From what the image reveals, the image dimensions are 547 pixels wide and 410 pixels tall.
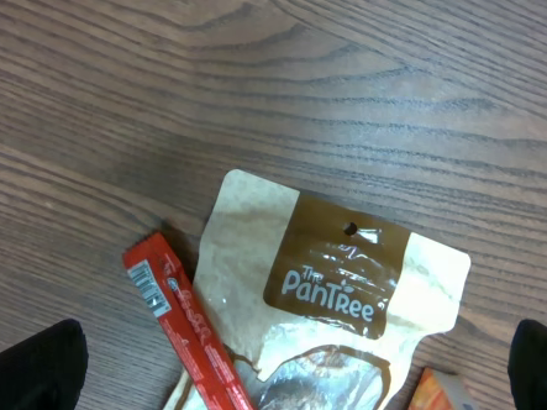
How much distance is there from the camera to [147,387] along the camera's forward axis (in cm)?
26.0

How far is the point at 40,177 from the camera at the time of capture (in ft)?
0.780

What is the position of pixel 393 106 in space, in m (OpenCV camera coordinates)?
(0.068, -0.056, 0.225)

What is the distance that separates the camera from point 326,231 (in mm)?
225

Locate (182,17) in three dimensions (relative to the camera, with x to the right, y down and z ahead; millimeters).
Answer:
(-50, -102, 220)

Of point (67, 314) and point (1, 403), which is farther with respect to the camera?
point (67, 314)

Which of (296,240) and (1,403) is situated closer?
(1,403)

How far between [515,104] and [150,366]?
10.68 inches

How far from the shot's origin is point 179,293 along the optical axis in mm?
230

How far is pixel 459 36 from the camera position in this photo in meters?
0.217

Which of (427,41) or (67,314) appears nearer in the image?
(427,41)

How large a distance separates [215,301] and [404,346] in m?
0.112

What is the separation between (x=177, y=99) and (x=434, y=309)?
18.9 cm

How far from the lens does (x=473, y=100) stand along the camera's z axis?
222 mm

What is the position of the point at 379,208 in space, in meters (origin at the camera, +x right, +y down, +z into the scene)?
(0.063, 0.002, 0.235)

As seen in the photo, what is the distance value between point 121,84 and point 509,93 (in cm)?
22.0

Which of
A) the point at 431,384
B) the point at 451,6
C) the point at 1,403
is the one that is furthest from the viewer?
the point at 431,384

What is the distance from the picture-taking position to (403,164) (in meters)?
0.230

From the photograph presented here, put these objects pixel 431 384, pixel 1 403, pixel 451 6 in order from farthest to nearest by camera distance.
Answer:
1. pixel 431 384
2. pixel 451 6
3. pixel 1 403

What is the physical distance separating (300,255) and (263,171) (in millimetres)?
53

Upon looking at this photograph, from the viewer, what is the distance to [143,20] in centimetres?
22.1

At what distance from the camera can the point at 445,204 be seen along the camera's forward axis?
23.3cm

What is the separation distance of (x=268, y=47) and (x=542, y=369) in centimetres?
19.7
